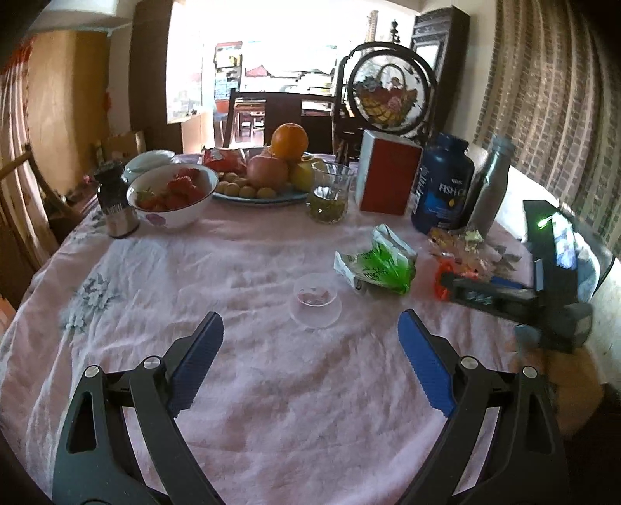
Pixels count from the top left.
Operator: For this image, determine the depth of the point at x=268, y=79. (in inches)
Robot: Maybe 148.1 in.
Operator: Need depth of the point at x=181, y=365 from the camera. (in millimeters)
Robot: The depth is 69 mm.
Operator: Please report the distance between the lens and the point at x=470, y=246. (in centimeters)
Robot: The camera is 29.1 cm from the point at x=470, y=246.
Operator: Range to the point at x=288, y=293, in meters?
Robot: 0.259 m or so.
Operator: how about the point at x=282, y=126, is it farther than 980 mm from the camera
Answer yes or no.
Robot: No.
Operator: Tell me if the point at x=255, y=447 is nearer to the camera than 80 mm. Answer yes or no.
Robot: No.
